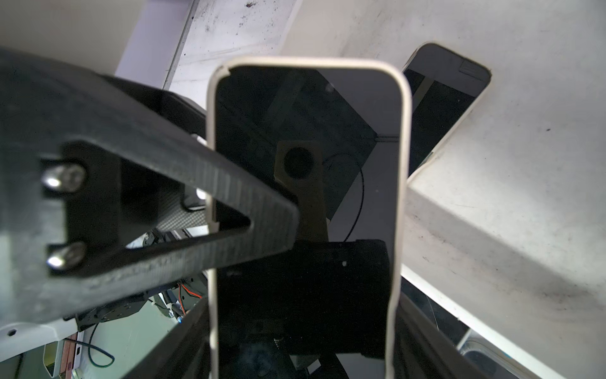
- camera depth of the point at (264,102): 75 mm
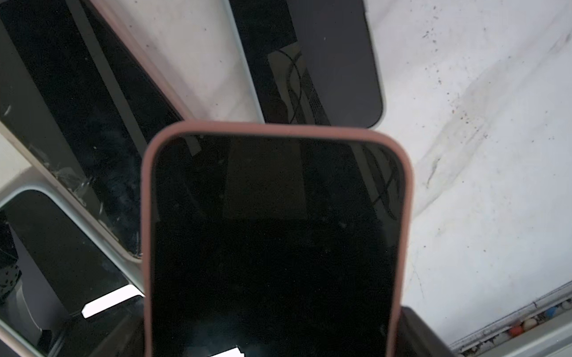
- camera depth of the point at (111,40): 146 mm
